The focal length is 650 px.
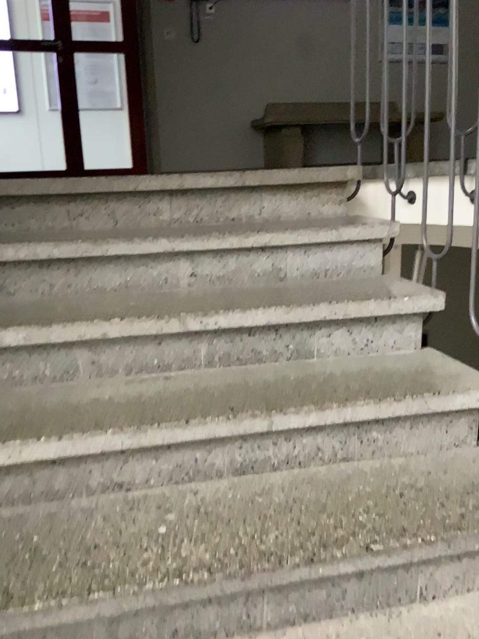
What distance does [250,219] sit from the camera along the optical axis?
86.1 inches

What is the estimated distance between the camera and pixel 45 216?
2.04 meters

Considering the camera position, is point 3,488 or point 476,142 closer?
point 3,488

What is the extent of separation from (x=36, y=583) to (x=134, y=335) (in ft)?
2.15

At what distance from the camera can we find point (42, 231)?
1965mm

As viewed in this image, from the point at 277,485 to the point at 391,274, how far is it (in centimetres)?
82

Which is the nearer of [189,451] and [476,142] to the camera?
[189,451]

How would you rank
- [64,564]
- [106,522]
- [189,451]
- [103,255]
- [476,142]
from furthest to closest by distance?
[103,255] > [476,142] > [189,451] > [106,522] > [64,564]

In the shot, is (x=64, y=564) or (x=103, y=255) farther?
(x=103, y=255)

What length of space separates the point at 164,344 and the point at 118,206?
70cm

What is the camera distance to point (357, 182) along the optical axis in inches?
87.2

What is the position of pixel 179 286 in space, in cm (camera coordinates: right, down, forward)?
(-17, -9, 184)

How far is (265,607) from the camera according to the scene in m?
1.17

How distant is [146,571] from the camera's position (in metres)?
1.12

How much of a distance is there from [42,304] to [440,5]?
142 centimetres

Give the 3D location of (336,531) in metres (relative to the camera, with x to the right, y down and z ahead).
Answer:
(0.18, 0.40, 1.23)

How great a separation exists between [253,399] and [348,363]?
0.33 metres

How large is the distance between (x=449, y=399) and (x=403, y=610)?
0.47m

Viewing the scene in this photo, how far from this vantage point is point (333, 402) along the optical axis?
1465 millimetres

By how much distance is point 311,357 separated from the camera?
1719 millimetres

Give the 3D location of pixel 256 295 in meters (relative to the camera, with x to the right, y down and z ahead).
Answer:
(0.05, -0.07, 1.82)

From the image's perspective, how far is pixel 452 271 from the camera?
5.55ft

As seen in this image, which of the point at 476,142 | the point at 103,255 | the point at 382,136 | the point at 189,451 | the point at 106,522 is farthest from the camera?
the point at 382,136
